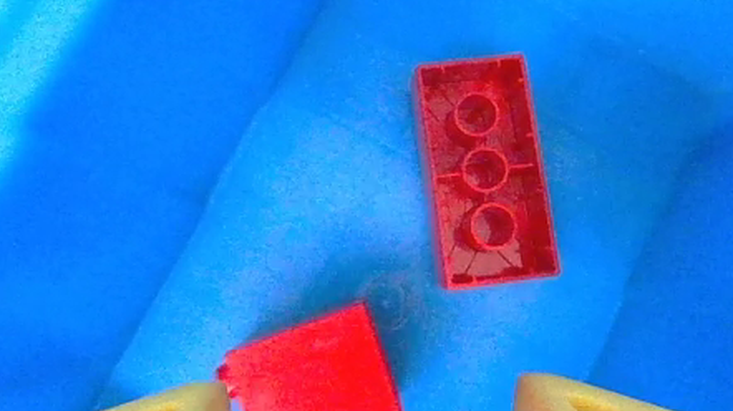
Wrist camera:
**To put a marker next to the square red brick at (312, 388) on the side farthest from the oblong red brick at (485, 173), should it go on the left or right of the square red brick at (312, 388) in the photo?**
Left.

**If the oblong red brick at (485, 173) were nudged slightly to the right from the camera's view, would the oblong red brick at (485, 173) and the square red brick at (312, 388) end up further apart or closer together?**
Further apart.

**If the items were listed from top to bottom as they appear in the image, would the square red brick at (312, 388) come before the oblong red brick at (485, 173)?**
No.

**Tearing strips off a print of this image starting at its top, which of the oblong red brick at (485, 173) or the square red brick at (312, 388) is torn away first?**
The oblong red brick.

